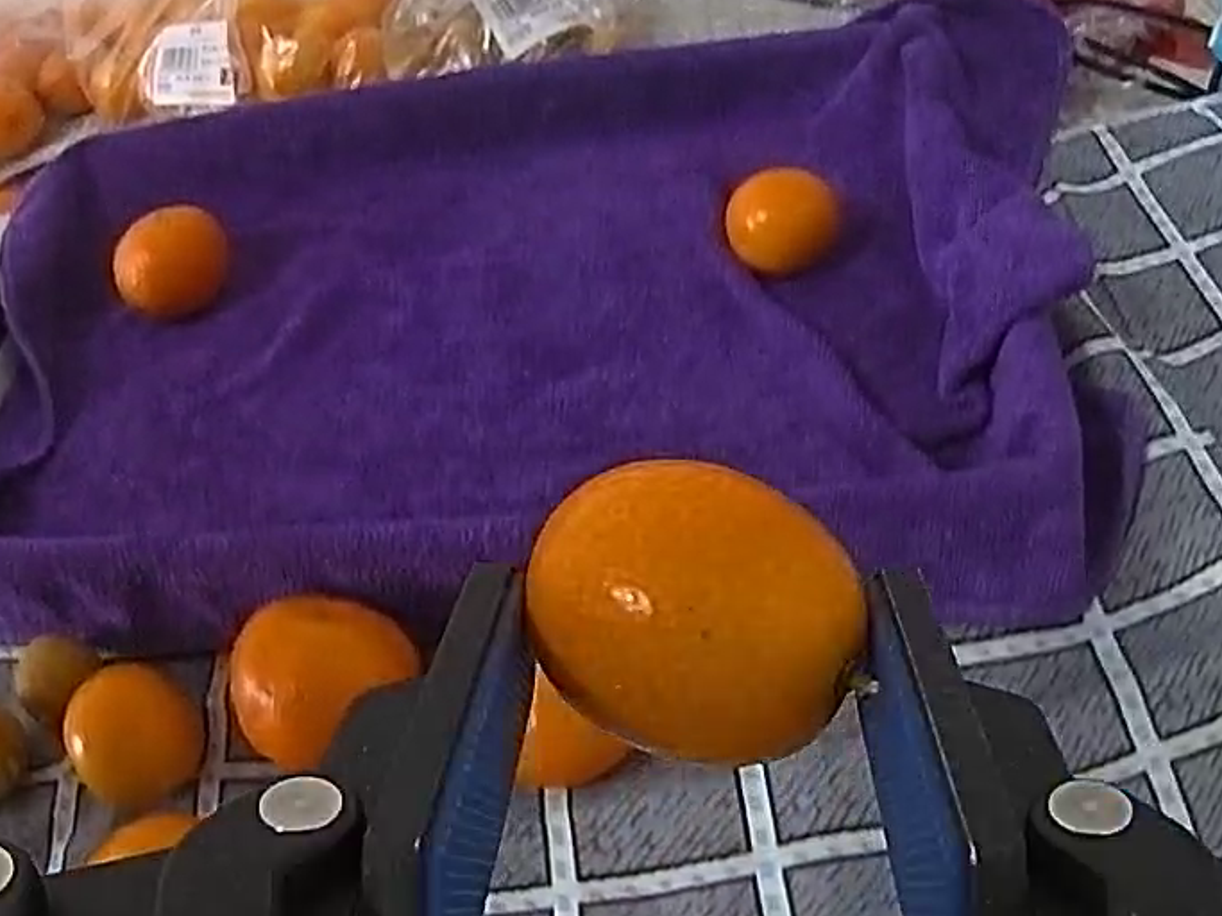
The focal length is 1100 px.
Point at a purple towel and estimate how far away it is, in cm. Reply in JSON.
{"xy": [480, 299], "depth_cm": 33.8}
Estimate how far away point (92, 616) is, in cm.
24.2
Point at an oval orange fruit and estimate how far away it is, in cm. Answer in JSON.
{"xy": [312, 653], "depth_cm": 21.4}
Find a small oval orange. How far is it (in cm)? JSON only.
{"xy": [779, 219], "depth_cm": 31.9}
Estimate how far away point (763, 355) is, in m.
0.305
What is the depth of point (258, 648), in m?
0.214
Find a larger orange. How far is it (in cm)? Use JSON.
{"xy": [689, 605], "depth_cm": 10.3}
